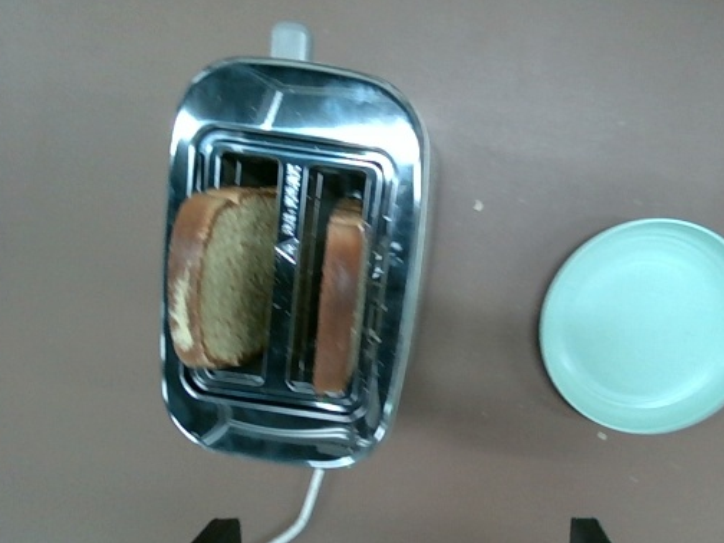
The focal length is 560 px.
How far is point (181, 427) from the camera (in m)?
0.36
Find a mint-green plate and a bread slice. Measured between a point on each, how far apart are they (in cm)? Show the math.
Mint-green plate: pixel (654, 319), depth ≈ 51.8 cm
Bread slice: pixel (223, 240), depth ≈ 30.5 cm
Gap in the image plane ≈ 32.1 cm
Depth gap = 51.8 - 30.5 = 21.3 cm
Distance = √(gap in the image plane² + depth gap²) = √(32.1² + 21.3²) = 38.5 cm
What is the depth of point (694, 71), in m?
0.48
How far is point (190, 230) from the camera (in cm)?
28.6
